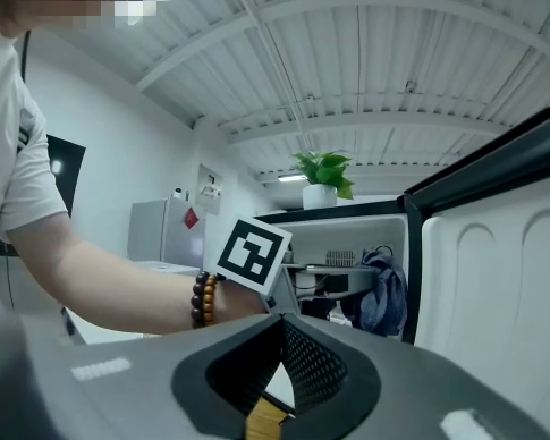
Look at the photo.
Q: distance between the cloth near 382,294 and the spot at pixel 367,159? 371.6 centimetres
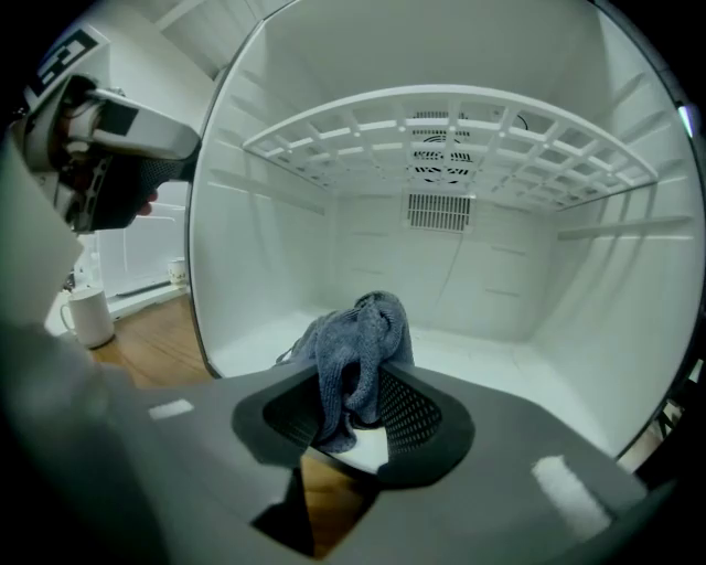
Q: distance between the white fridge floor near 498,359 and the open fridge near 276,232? 31.0 centimetres
